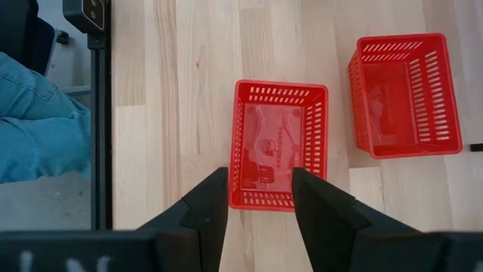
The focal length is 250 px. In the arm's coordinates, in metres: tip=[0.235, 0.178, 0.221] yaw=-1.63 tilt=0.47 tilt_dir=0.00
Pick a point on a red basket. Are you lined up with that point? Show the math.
Red basket: pixel (279, 136)
Where the gripper would land: (252, 168)
Error right in the picture: about 0.038 m
Error up in the picture: about 0.045 m
Picture right, in the arm's axes = (cos(yaw), sin(yaw)) = (cos(-1.63), sin(-1.63)) = (-0.059, -0.998)
Picture up, in the arm's axes = (-sin(yaw), cos(yaw)) = (0.998, -0.059)
Move = error right * picture right + error up * picture up = 0.038 * (-0.059, -0.998) + 0.045 * (0.998, -0.059) = (0.043, -0.041) m
Target = tip + move = (0.235, 0.178) + (0.043, -0.041) = (0.278, 0.137) m
Distance to move = sqrt(0.043^2 + (-0.041)^2) = 0.059 m
Lined up (within 0.02 m)? 0.059 >= 0.02, so no
